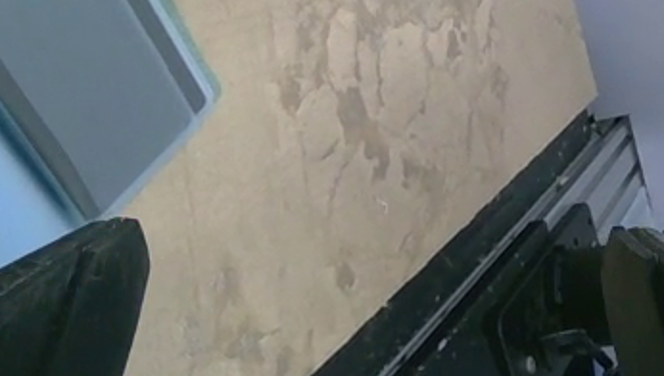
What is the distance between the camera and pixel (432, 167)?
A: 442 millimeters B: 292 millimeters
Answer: A
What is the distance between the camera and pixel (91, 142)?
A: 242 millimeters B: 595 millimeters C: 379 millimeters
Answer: A
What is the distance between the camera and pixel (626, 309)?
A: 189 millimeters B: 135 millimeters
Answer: B
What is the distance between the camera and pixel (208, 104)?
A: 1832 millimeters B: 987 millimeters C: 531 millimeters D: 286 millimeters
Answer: D
